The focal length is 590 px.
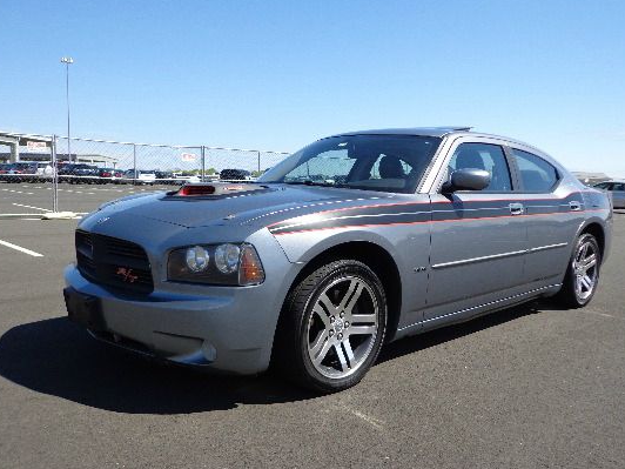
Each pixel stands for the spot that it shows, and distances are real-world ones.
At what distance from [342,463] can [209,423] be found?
0.69 metres

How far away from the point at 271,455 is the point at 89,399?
42.6 inches

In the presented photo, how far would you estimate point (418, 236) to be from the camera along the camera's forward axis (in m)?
3.49

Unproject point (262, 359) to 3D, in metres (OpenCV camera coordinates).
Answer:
(-0.24, 0.61, 2.87)

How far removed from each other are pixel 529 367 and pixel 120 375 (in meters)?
2.49

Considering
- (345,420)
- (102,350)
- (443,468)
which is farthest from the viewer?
(102,350)

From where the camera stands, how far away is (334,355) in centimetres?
322

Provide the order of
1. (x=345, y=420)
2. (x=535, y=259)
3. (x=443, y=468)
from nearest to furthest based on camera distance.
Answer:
1. (x=443, y=468)
2. (x=345, y=420)
3. (x=535, y=259)

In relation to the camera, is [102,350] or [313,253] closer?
[313,253]

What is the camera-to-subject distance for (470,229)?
3.84 meters

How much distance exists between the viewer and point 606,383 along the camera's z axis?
11.3ft

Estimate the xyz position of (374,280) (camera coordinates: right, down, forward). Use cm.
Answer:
(35, 26, 329)

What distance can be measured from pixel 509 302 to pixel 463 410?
165 cm

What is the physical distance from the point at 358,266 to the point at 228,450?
1.18 metres

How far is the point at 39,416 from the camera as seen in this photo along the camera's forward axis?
9.10 ft

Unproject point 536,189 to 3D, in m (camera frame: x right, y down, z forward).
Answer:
(1.81, -0.36, 4.74)

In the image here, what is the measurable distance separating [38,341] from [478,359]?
9.52ft

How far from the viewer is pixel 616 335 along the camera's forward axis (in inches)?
179

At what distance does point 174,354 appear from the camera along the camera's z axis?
9.19 ft

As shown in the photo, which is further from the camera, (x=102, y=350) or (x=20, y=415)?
(x=102, y=350)

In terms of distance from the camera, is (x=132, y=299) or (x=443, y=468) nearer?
(x=443, y=468)

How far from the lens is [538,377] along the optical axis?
352cm

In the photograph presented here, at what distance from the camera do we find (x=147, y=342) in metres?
2.83
